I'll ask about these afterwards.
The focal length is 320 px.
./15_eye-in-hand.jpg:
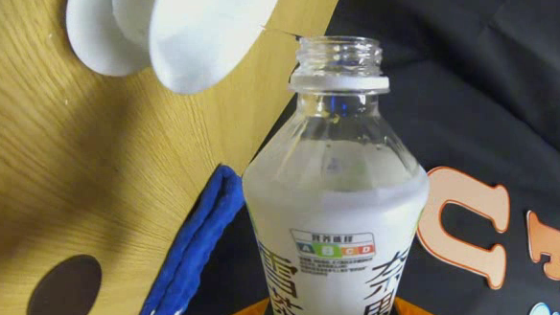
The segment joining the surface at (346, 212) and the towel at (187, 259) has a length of 41 centimeters.
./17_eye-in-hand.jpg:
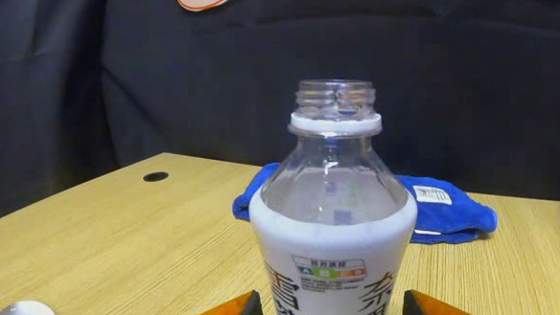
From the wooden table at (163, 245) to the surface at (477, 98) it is 45 centimeters.
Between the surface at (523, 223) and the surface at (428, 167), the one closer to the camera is the surface at (523, 223).
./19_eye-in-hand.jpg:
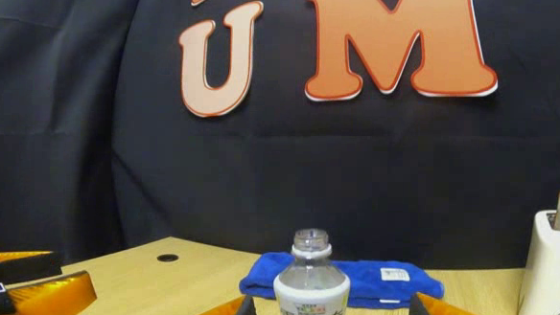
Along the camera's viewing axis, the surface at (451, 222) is 45 centimeters out.
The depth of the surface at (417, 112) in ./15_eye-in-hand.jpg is 69 centimeters.
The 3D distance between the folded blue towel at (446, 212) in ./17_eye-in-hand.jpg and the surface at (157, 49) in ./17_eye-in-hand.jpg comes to 64 centimeters.
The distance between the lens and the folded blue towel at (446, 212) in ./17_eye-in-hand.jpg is 32 centimeters.
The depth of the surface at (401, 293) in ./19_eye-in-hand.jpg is 39 centimeters.
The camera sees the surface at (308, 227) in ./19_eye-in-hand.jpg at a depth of 58 centimeters.
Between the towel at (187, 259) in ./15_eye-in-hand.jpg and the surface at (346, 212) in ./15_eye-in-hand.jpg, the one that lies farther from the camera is the towel at (187, 259) in ./15_eye-in-hand.jpg.
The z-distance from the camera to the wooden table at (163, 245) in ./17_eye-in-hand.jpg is 33 centimeters.
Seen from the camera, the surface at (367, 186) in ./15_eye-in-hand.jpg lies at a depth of 7 centimeters.
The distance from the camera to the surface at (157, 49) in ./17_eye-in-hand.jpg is 59 centimeters.
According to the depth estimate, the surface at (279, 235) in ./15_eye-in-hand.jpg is 8 centimeters from the camera.
